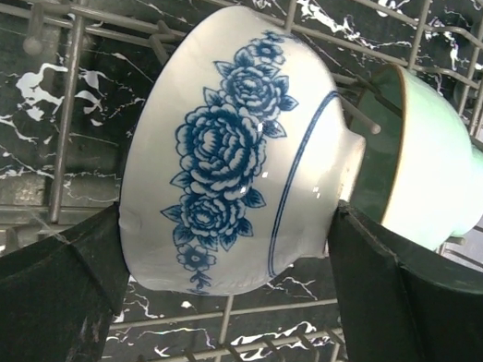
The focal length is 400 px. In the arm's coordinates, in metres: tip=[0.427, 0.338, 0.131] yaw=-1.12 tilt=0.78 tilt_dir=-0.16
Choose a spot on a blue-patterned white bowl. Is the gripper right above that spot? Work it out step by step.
Blue-patterned white bowl: at (244, 161)
Spot straight below the gripper: (230, 207)
Offset right in the image ≈ -0.010 m (measured parallel to the ground, though from here the point appears right of the landing spot)
Offset up in the image ≈ 0.025 m
Image right, in the arm's axes = (cos(yaw), sin(yaw)) = (cos(-1.12), sin(-1.12)) = (0.436, -0.900)
Image up, in the arm's axes = (-sin(yaw), cos(yaw)) = (0.900, 0.436)
Move = offset right × image right + offset up × image up = -0.010 × (0.436, -0.900) + 0.025 × (0.900, 0.436) = (0.018, 0.020) m
New position = tip + move = (0.427, 0.338) + (0.018, 0.020) = (0.445, 0.358) m
Length of the move = √(0.018² + 0.020²) = 0.027 m
Lined up (within 0.02 m)? 0.027 ≥ 0.02, so no
